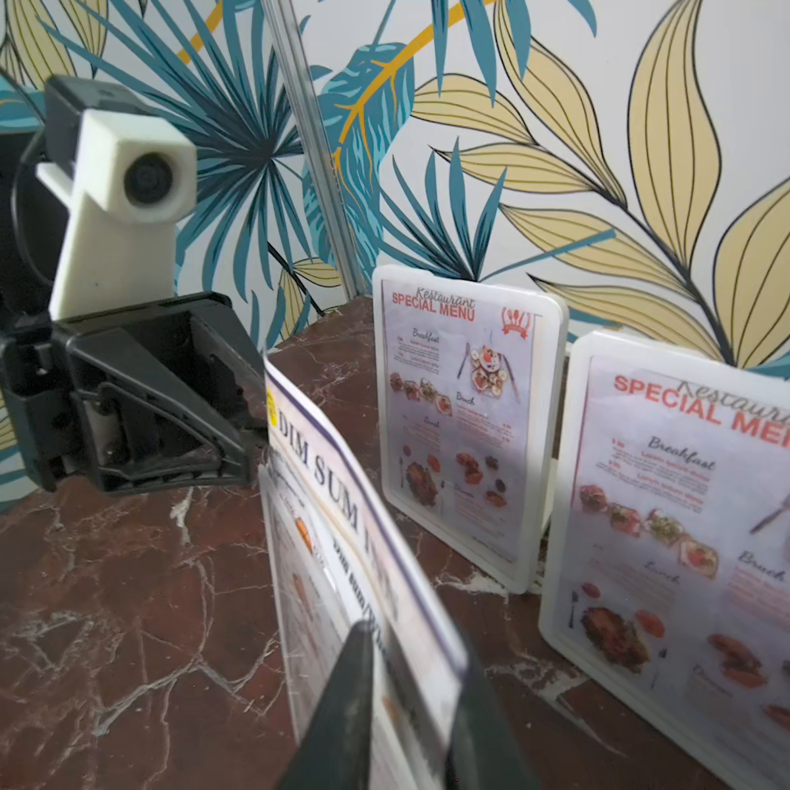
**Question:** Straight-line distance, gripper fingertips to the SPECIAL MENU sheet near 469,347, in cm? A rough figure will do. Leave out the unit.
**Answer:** 24

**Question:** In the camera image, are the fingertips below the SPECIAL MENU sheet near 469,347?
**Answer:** yes

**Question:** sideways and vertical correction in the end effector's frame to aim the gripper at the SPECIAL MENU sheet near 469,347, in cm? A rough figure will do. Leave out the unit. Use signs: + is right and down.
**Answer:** (4, 3)

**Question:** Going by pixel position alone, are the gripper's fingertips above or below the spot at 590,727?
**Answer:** above

